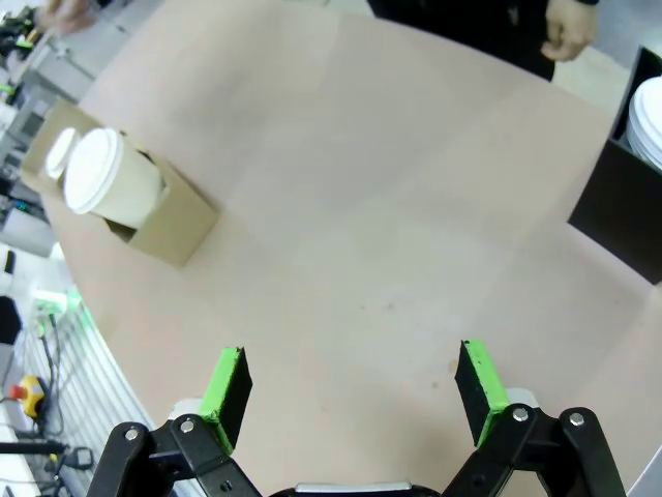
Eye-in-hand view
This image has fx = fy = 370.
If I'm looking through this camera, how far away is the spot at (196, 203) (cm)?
I'd estimate 41.4 cm.
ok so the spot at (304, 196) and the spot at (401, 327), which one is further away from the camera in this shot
The spot at (304, 196), it's more distant.
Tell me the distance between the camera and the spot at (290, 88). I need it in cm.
Around 47.0 cm.
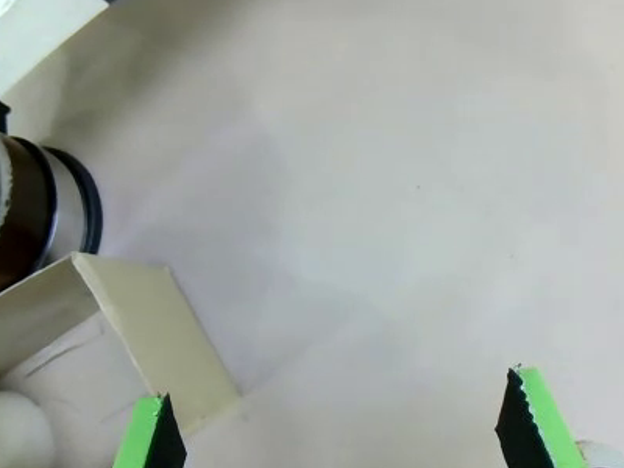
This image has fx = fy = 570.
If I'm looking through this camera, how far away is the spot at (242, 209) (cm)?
I'd estimate 30.4 cm.
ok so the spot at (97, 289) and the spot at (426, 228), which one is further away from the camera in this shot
The spot at (426, 228), it's more distant.
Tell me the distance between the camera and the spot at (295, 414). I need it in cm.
Around 28.1 cm.
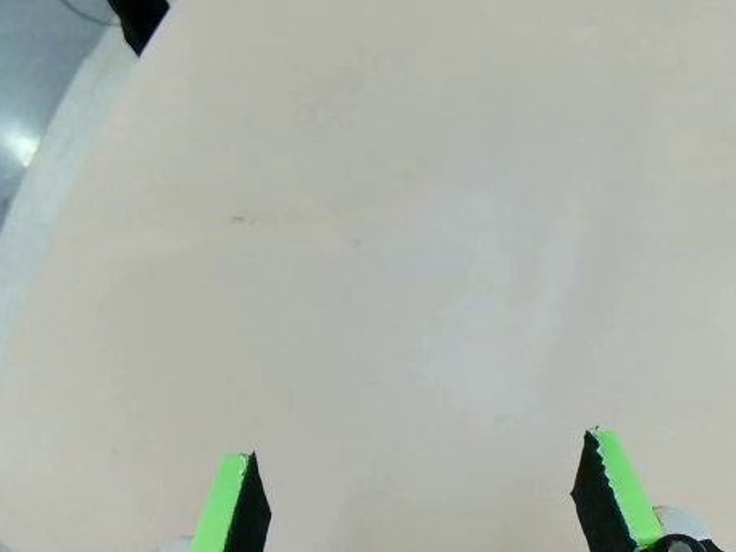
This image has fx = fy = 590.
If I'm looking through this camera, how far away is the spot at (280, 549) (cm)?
I'd estimate 36.1 cm.
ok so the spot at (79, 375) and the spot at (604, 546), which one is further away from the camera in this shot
The spot at (79, 375), it's more distant.
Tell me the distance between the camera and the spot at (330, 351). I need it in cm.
Around 39.0 cm.
